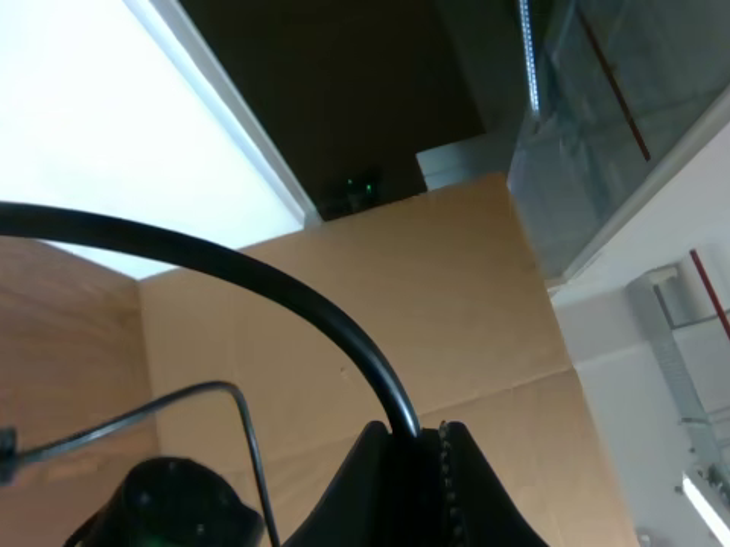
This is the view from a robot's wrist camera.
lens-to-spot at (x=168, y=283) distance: 102.7 centimetres
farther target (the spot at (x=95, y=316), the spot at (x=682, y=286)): the spot at (x=682, y=286)
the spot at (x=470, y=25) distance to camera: 70.2 centimetres
